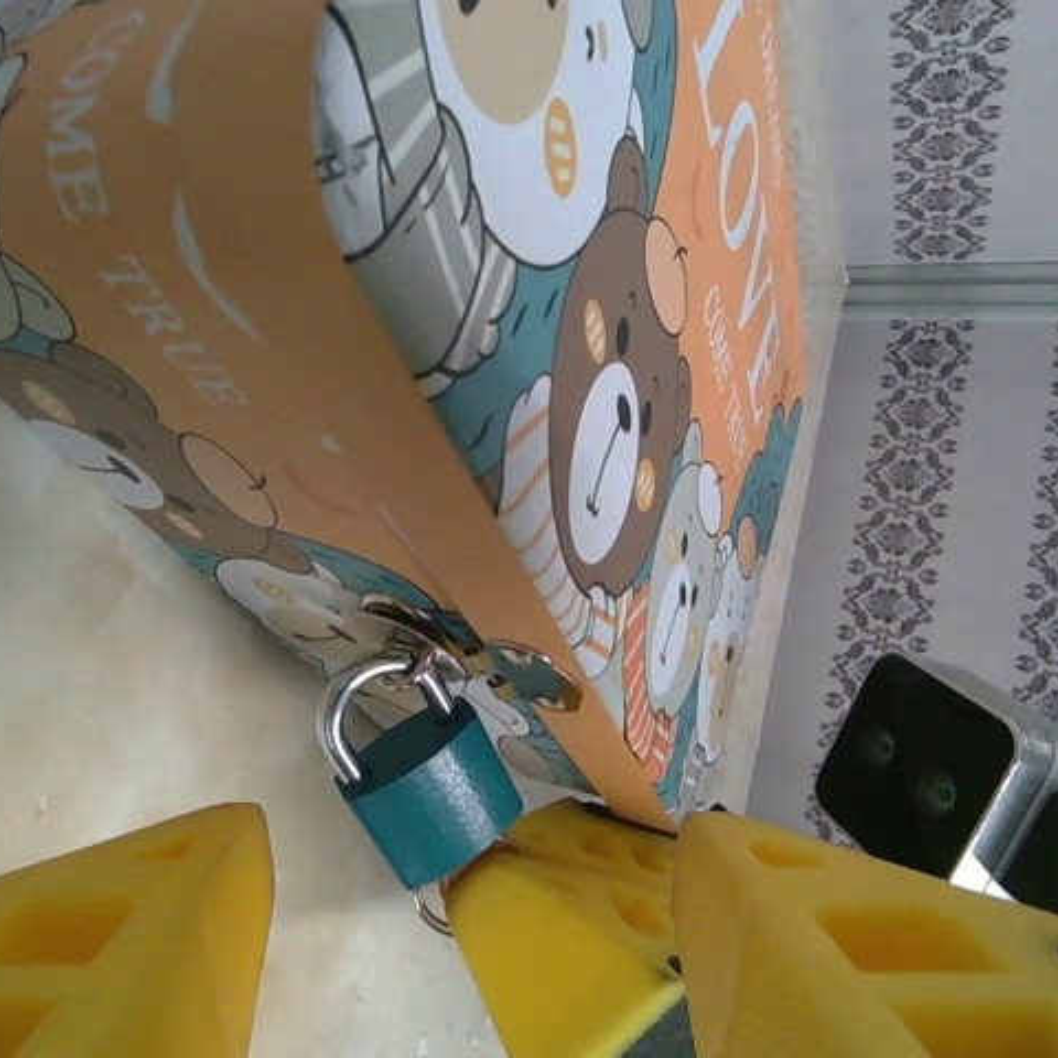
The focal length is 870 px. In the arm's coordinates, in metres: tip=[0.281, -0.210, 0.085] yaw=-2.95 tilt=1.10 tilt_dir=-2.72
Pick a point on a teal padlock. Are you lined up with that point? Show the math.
Teal padlock: at (428, 787)
Going straight down, the gripper lands at: (37, 712)
Error right in the image ≈ 0.030 m
Error up in the image ≈ -0.013 m
Image right, in the arm's axes = (cos(yaw), sin(yaw)) = (cos(-2.95), sin(-2.95)) = (-0.982, -0.190)
Image up, in the arm's axes = (-sin(yaw), cos(yaw)) = (0.190, -0.982)
Move = error right × image right + error up × image up = 0.030 × (-0.982, -0.190) + (-0.013) × (0.190, -0.982) = (-0.032, 0.007) m
New position = tip + move = (0.281, -0.210) + (-0.032, 0.007) = (0.249, -0.203) m
Length of the move = √((-0.032)² + 0.007²) = 0.033 m
Lined up (within 0.02 m)? 0.033 ≥ 0.02, so no
